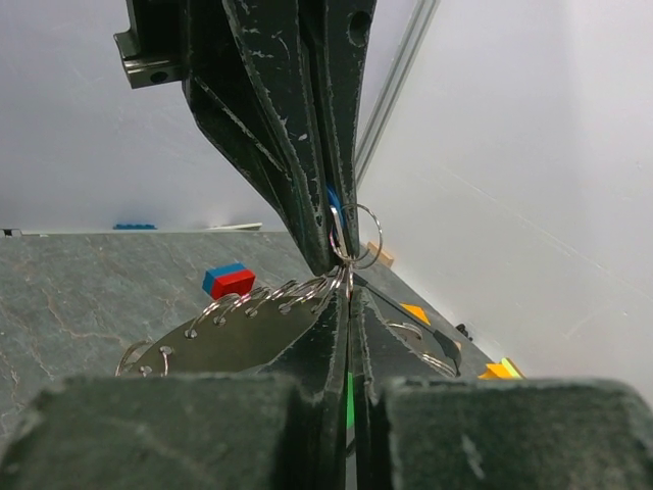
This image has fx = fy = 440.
> How distant is the spot at x=443, y=246 from the spot at x=581, y=222 in cm? No need to be exact.
26 cm.
> What's the length of the vector from the spot at x=540, y=112 to the spot at x=652, y=364 in cm? No need to be exact.
43 cm.
> Work out how far the spot at x=443, y=246 is from the camera's viewpoint. Use cm. No need to be exact.
87 cm.
